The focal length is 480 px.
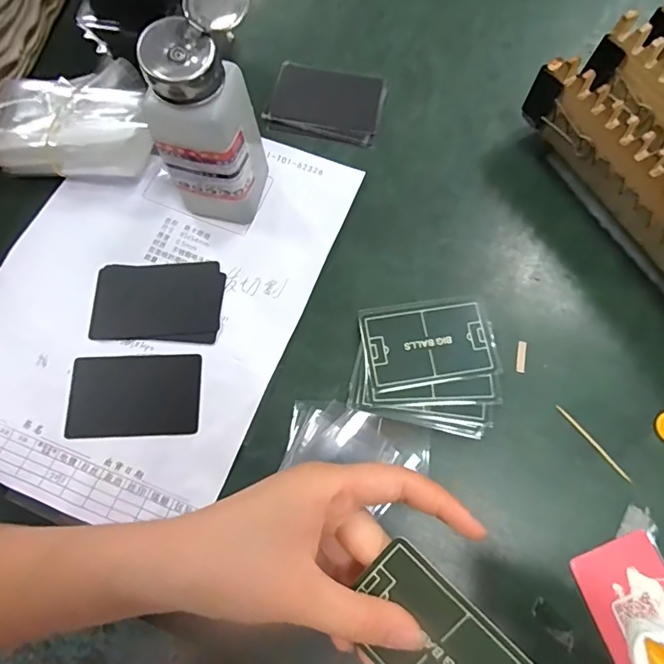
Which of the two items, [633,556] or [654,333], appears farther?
[654,333]

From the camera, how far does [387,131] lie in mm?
384

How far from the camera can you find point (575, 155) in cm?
33.5

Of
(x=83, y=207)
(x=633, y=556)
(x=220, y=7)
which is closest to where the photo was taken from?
(x=220, y=7)

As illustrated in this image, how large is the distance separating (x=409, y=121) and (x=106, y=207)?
9.66 inches

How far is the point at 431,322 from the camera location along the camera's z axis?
1.066 feet

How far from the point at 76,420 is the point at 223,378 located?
96 millimetres

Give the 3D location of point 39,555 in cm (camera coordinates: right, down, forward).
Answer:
(-14.4, 11.0, 24.2)

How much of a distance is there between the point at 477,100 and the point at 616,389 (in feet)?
0.826

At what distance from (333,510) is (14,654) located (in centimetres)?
113.8

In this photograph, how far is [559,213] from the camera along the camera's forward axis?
0.360 m

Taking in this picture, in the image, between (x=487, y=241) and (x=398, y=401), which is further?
(x=487, y=241)

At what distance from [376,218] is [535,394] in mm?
169

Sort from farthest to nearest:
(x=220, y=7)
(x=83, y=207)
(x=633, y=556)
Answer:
(x=83, y=207) > (x=633, y=556) > (x=220, y=7)

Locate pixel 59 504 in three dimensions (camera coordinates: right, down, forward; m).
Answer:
(-0.166, 0.105, 0.299)

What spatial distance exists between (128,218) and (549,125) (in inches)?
12.53

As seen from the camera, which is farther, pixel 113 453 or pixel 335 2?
pixel 335 2

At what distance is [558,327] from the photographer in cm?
33.2

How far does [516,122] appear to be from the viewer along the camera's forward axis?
378 mm

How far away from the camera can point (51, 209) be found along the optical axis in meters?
0.367

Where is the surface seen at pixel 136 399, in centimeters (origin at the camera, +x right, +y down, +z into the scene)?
(-12.9, 4.5, 32.3)

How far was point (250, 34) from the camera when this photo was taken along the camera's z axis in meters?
0.414

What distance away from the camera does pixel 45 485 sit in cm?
30.3
